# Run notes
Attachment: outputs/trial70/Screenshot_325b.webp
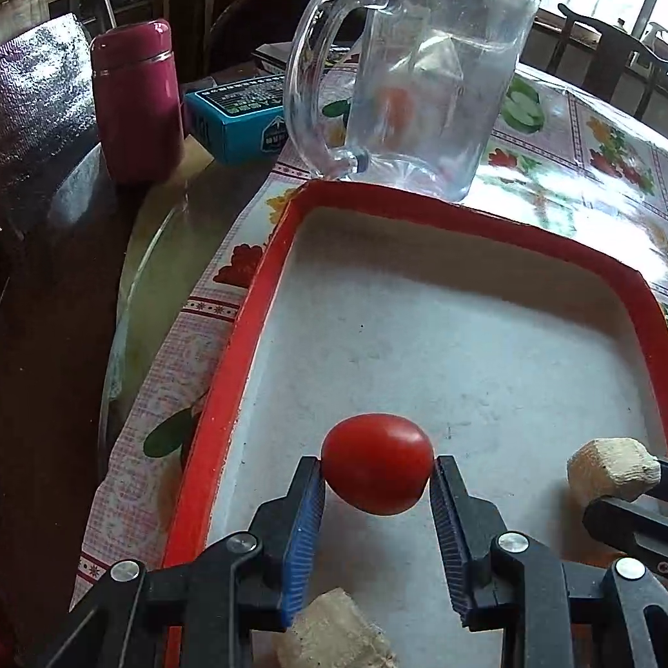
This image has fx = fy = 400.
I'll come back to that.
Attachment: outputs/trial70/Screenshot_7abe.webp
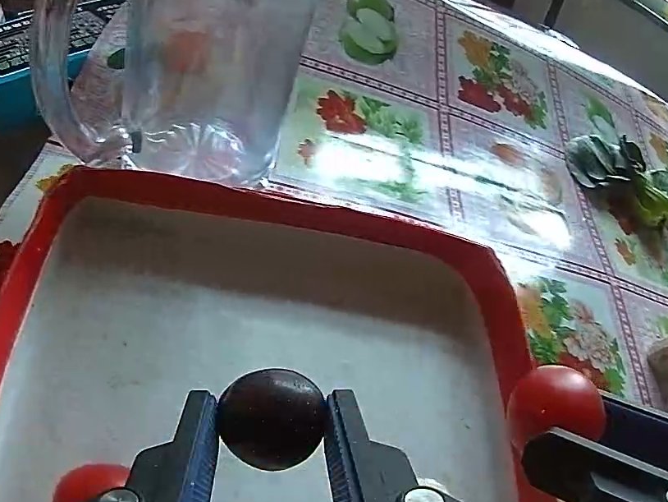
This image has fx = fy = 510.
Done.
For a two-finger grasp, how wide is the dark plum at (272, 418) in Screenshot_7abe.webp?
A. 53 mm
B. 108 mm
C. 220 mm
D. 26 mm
D.
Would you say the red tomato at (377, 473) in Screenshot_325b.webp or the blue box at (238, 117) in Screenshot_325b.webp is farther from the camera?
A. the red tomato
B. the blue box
B.
